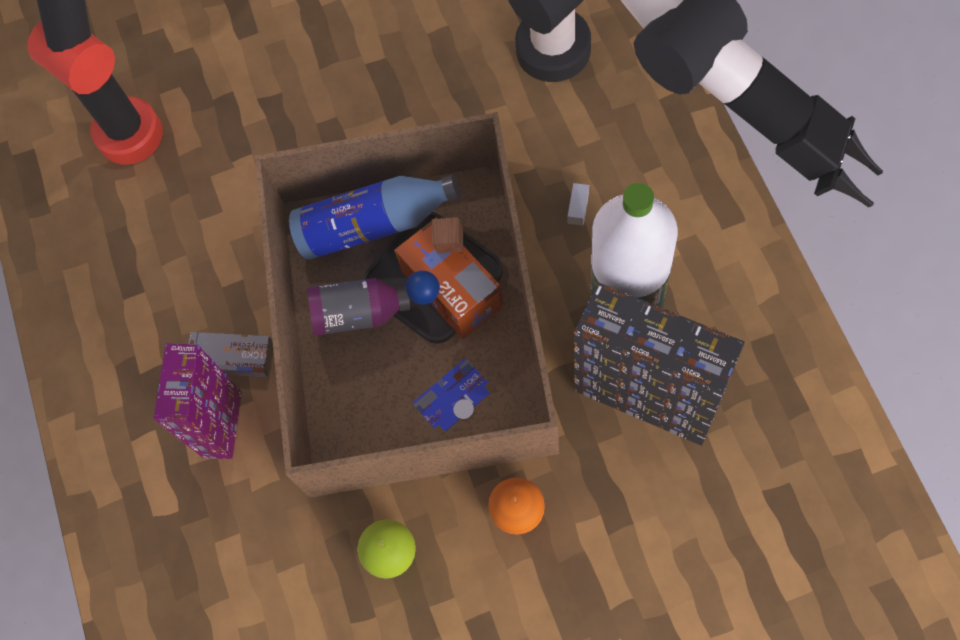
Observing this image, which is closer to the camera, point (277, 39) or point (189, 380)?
point (189, 380)

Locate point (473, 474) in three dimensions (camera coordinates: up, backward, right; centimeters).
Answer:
(-18.2, -134.2, -0.8)

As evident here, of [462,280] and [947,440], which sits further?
[947,440]

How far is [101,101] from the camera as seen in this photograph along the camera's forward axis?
55.86 inches

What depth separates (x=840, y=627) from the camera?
4.097 feet

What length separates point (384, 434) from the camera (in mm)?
1365

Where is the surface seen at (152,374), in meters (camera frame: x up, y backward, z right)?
(-0.068, -1.420, -0.409)

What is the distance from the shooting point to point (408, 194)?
53.83 inches

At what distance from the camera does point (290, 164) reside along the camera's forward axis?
1.400m

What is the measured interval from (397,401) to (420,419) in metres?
0.037

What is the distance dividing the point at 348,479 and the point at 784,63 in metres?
1.539

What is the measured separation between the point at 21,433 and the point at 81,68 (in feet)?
3.707

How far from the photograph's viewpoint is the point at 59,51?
1.327 metres

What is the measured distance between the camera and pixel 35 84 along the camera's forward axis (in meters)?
1.589

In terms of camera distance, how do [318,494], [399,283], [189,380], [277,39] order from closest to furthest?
1. [189,380]
2. [318,494]
3. [399,283]
4. [277,39]

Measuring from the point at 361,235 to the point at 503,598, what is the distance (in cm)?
46.5

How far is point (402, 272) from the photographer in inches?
56.44
